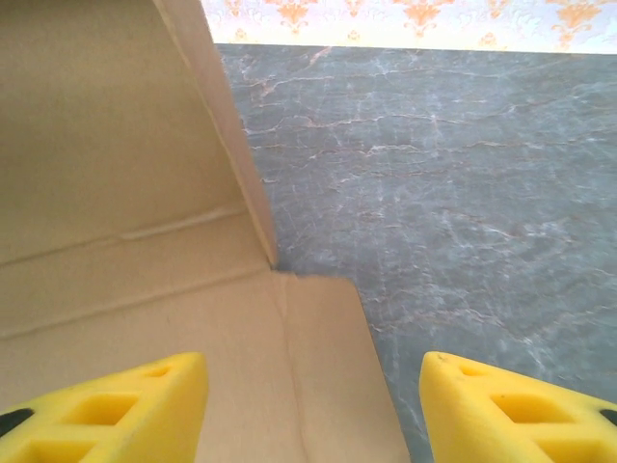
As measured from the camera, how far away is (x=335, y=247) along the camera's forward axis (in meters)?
0.27

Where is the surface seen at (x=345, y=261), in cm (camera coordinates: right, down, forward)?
(2.3, 2.3, 26.1)

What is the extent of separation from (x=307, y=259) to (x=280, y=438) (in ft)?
0.37

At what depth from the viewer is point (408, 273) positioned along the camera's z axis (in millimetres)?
250

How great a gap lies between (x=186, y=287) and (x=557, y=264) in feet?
0.78

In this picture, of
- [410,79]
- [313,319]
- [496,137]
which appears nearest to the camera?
[313,319]

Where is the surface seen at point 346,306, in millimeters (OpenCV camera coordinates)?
(21, 47, 228)

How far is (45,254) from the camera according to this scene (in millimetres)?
250

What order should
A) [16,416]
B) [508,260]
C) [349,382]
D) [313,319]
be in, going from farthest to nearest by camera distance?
[508,260], [313,319], [349,382], [16,416]

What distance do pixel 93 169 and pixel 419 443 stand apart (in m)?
0.23

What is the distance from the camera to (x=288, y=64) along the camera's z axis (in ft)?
1.33

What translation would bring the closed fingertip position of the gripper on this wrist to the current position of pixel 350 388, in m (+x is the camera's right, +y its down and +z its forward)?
(0.020, 0.051, 0.108)

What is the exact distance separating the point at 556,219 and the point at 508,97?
13.3 centimetres

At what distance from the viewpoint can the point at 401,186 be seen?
0.29 meters

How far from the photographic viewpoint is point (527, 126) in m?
0.31

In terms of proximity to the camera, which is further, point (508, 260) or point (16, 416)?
point (508, 260)

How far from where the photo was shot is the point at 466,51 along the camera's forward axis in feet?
1.24

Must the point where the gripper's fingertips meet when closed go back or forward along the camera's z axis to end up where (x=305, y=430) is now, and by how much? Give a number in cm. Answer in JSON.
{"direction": "forward", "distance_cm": 9.9}

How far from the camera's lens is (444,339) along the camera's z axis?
0.22 m

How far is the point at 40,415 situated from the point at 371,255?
8.54 inches

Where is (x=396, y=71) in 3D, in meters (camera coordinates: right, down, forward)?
(0.084, -0.156, 0.374)

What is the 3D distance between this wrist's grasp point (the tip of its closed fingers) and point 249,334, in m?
0.14

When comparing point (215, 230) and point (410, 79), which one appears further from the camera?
point (410, 79)

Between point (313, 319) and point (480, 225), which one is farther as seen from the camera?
point (480, 225)

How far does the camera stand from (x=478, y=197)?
277mm

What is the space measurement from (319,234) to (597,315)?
178 millimetres

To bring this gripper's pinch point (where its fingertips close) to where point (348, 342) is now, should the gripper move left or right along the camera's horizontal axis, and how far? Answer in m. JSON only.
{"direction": "right", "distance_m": 0.020}
